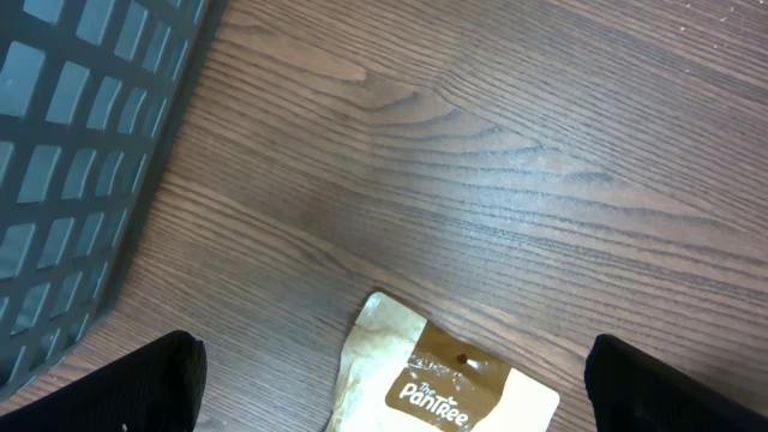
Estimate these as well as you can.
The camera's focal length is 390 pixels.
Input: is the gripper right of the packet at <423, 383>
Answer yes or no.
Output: no
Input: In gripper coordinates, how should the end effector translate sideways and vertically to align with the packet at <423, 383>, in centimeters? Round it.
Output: The gripper should go 2 centimeters to the right and 14 centimeters down.
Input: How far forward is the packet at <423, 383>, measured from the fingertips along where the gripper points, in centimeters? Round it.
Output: 12 centimeters from the fingertips.
